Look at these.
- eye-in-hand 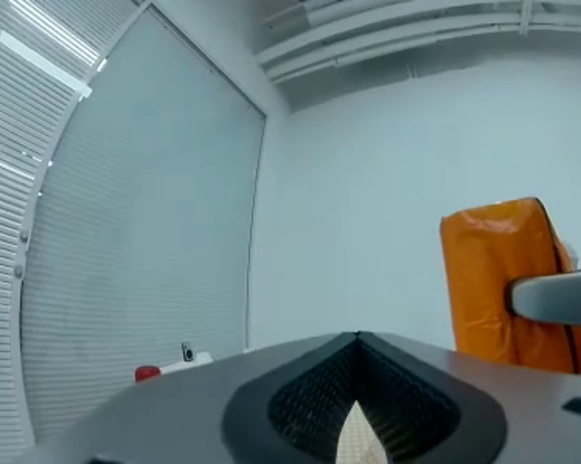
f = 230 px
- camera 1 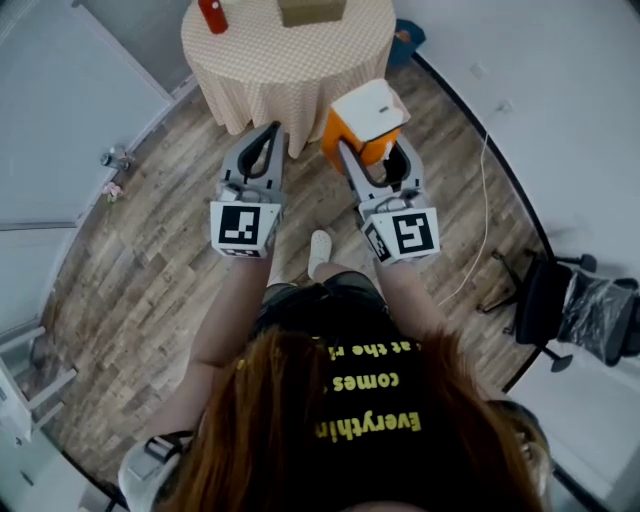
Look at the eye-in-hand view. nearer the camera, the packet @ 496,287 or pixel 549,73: packet @ 496,287
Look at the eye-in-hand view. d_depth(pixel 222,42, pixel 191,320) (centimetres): 19.1
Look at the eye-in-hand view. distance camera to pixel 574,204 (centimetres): 67.1
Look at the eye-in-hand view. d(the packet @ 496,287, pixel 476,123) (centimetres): 159.0
